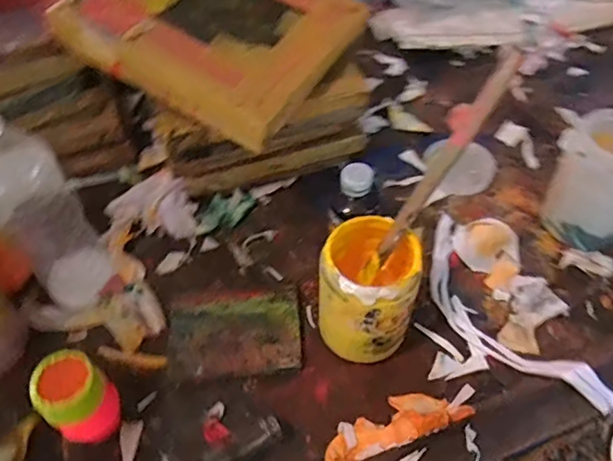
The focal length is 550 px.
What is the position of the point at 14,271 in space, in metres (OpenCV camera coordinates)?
(-0.318, 0.045, 0.600)

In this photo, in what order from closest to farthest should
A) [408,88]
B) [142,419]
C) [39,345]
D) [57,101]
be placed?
1. [142,419]
2. [39,345]
3. [57,101]
4. [408,88]

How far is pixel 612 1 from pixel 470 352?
2.239 feet

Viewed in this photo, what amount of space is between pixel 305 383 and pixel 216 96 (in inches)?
12.34

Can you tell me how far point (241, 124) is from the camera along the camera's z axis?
0.575 m

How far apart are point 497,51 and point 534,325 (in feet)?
1.582

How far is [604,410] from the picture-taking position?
1.779ft

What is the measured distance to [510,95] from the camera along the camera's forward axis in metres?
0.824

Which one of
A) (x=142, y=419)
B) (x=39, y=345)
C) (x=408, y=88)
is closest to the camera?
(x=142, y=419)

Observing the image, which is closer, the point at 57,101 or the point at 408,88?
the point at 57,101

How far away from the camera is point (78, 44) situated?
610mm

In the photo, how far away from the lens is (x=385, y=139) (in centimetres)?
78.7

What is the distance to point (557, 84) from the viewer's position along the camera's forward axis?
842 millimetres

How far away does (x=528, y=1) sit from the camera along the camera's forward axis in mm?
941

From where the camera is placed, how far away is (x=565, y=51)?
88.2 cm

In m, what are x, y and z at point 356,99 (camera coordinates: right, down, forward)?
(0.060, -0.156, 0.657)

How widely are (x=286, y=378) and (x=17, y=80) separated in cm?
46.8

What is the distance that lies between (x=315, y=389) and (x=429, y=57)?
1.784ft

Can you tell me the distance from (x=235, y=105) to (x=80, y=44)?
0.198 meters

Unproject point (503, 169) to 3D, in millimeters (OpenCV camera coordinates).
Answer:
(263, -81, 738)

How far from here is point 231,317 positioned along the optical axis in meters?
0.609

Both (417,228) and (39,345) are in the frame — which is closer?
(39,345)
